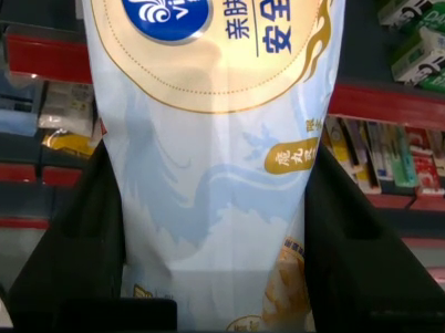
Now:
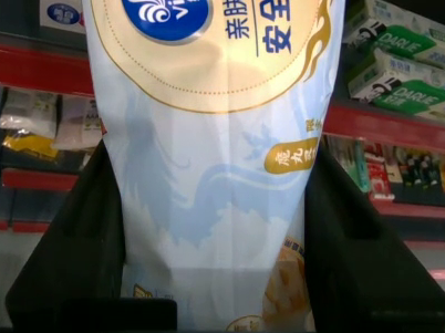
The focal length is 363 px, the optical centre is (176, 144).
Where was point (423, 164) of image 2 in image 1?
out of view
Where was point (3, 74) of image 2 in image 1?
[43, 68]
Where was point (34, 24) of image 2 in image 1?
[71, 17]
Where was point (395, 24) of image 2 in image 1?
[442, 1]
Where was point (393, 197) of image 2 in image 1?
[443, 192]
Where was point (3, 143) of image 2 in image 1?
[43, 142]
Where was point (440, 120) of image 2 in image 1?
out of view
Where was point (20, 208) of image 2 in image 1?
[60, 207]
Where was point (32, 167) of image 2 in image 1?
[71, 165]
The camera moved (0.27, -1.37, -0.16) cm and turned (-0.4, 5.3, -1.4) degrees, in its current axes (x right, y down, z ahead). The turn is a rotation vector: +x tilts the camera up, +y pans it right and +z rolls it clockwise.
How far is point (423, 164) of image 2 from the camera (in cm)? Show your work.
Same point in image 1: out of view, so can't triangulate
Depth ≈ 101.9 cm
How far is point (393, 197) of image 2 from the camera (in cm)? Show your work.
Same point in image 1: (443, 192)
Lens distortion: small
With the camera's turn undone = (443, 192) rotated by (0.4, -5.3, 1.4) degrees = (393, 192)
Parallax in y = 192 − 197 = -5 px, too small to triangulate
Depth ≈ 94.8 cm
